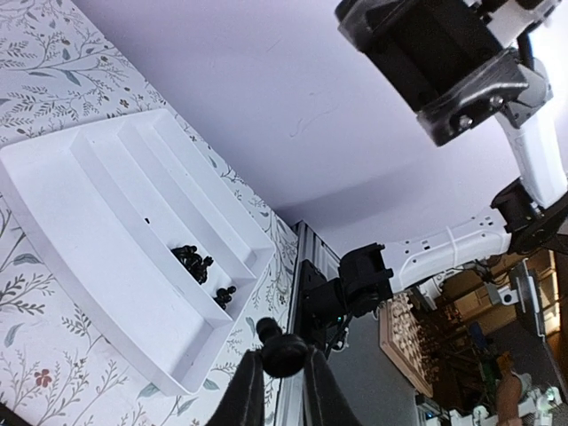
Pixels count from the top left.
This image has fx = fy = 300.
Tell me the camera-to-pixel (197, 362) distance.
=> About 26.2 centimetres
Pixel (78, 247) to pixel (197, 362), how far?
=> About 15.7 centimetres
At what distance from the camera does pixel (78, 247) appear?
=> About 23.2 centimetres
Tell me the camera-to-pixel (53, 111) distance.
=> About 27.3 centimetres
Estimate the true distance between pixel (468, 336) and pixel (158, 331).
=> About 374.1 centimetres
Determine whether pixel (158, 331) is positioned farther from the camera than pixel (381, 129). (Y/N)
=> N
